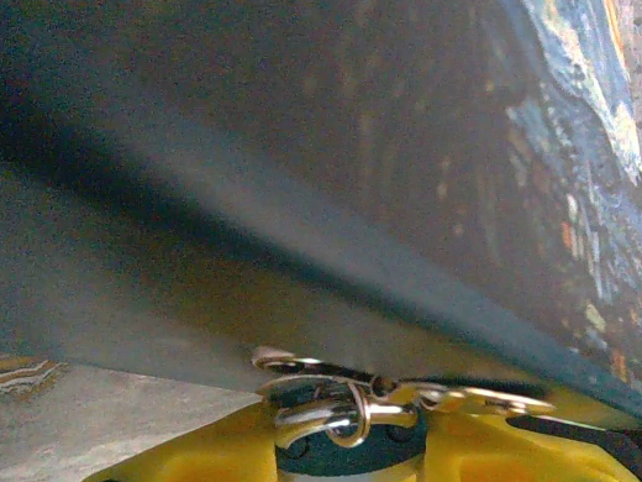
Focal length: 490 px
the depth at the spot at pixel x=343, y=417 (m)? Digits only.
0.076
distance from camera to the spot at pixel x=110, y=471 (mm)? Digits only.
67
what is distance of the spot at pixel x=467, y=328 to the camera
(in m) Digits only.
0.054
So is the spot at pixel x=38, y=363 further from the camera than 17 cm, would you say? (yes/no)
No.
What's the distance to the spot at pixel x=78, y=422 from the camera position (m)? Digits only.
0.106
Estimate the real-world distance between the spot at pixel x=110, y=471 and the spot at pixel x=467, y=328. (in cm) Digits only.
5.2
